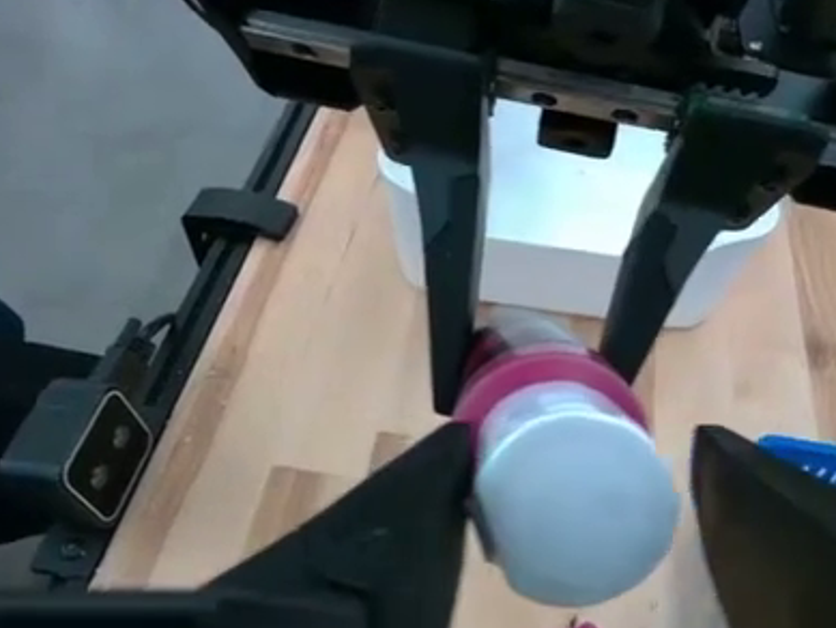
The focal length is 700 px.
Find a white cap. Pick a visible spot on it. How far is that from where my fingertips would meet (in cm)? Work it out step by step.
Where the fingertips would meet: at (587, 452), depth: about 10.9 cm
White cap: at (577, 500), depth: about 8.7 cm
Ahead = object depth - fingertip depth = 8.7 - 10.9 = -2.2 cm
Right of the fingertips: about -0.3 cm
Down from the fingertips: about 0.2 cm
Distance = sqrt(ahead^2 + right^2 + down^2) = sqrt((-2.2)^2 + (-0.3)^2 + 0.2^2) = 2.2 cm
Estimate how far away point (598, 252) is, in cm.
34.5
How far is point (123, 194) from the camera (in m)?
1.605
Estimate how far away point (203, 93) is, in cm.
185.4
